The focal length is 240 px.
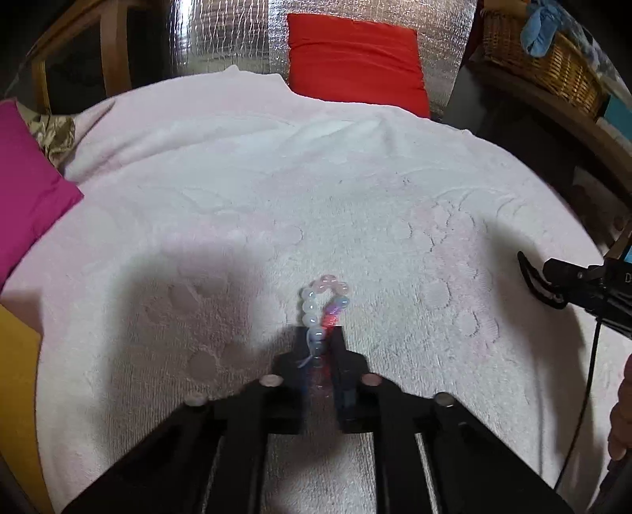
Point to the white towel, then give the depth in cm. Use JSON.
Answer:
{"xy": [276, 189], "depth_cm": 18.6}

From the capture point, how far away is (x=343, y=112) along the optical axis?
0.35 meters

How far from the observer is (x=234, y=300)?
0.411 feet

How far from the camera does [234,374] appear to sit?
0.338 feet

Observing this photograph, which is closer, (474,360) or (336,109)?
(474,360)

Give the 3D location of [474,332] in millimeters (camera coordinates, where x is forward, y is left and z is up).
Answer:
(123, -98, -37)

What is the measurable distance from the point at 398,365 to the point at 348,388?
47 mm

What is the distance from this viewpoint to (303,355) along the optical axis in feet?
0.31

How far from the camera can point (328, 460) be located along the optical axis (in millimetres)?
83

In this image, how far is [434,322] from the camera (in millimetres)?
127

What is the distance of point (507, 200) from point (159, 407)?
38.6cm

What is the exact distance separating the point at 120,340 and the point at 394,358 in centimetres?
15.2

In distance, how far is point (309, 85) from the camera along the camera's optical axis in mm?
453

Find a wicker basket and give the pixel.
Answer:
(544, 59)

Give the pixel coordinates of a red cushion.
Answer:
(355, 59)

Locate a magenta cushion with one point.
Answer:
(28,185)

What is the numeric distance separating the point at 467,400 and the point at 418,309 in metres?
0.06

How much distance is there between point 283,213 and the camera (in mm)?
168

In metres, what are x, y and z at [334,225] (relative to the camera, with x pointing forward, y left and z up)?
(0.164, -0.013, 0.032)

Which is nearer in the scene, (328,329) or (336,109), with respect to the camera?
(328,329)

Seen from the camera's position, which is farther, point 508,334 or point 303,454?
point 508,334
